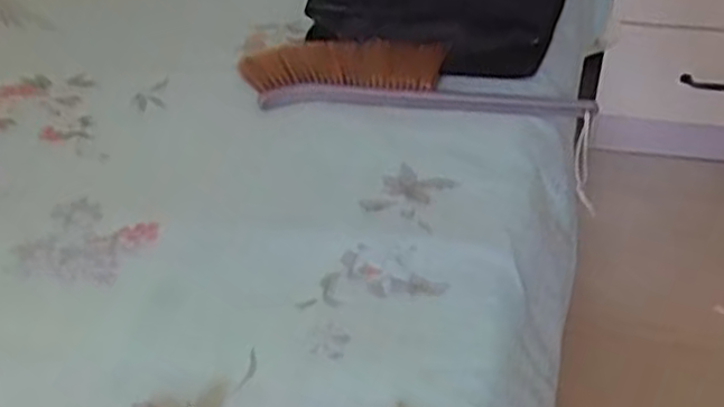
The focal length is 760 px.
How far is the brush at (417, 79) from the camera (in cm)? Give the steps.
Edges: (258, 95), (594, 102)
Actual span across the line of sight ≈ 35.3 cm
Apparent span = √((594 − 258)² + (102 − 95)²) = 336 px
Depth = focal length × actual span ÷ apparent span = 760 × 35.3 ÷ 336 = 79.8 cm
